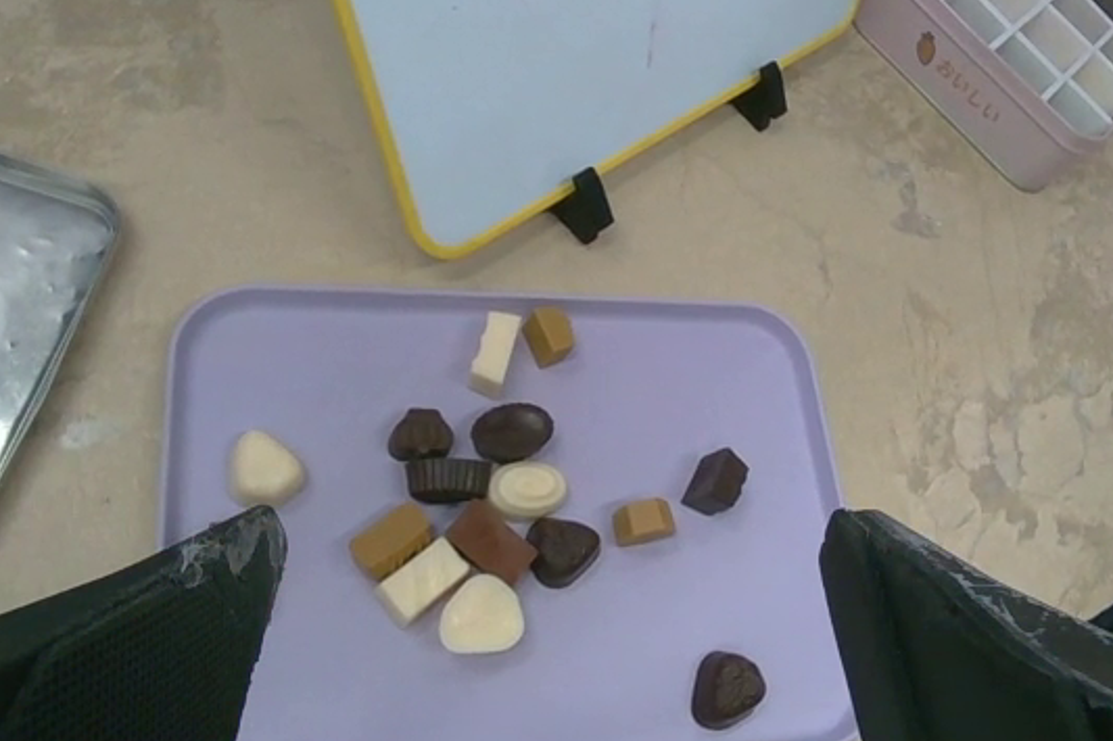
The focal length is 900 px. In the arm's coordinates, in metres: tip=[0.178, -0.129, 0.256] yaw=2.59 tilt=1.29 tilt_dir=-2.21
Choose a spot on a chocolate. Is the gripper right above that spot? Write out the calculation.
Chocolate: pixel (483, 514)
Going straight down, the gripper lands at: (417, 688)
Error right in the picture ~ 0.020 m
Error up in the picture ~ 0.069 m
Picture right, in the arm's axes = (cos(yaw), sin(yaw)) = (cos(2.59), sin(2.59)) = (-0.852, 0.524)
Picture up, in the arm's axes = (-sin(yaw), cos(yaw)) = (-0.524, -0.852)
Move = error right * picture right + error up * picture up = 0.020 * (-0.852, 0.524) + 0.069 * (-0.524, -0.852) = (-0.053, -0.048) m
Target = tip + move = (0.178, -0.129) + (-0.053, -0.048) = (0.125, -0.177) m
Distance to move = sqrt((-0.053)**2 + (-0.048)**2) = 0.072 m
Lined up (within 0.02 m)? 0.072 >= 0.02, so no
